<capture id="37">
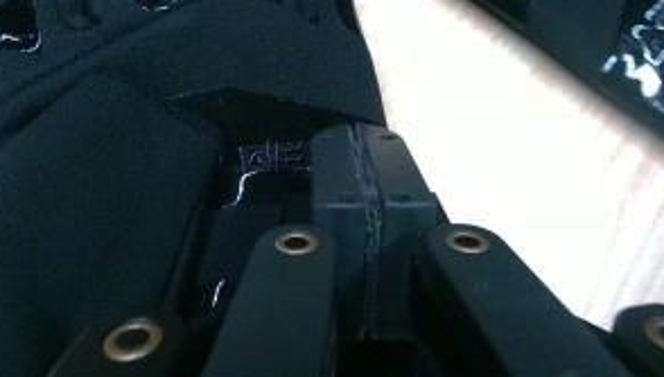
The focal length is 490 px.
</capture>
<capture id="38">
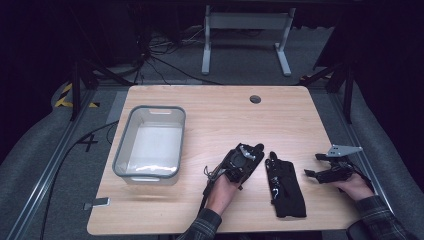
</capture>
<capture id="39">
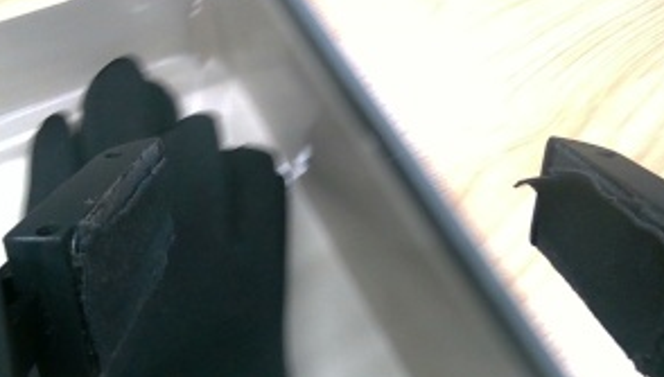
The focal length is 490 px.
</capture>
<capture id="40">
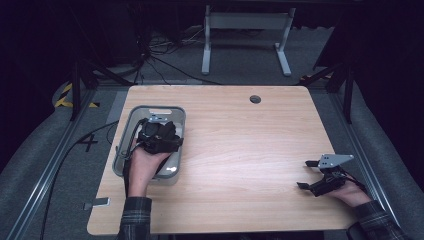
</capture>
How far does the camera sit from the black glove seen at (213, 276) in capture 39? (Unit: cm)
Approximately 20.0 centimetres.
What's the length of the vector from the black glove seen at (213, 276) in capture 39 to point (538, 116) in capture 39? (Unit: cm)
Approximately 18.1 centimetres.
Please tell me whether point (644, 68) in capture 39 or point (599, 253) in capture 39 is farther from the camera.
Point (644, 68) in capture 39.
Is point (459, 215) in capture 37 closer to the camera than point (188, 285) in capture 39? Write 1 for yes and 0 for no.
1
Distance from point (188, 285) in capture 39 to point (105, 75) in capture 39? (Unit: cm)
Approximately 10.7 centimetres.
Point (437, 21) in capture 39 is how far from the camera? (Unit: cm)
Approximately 27.5 centimetres.
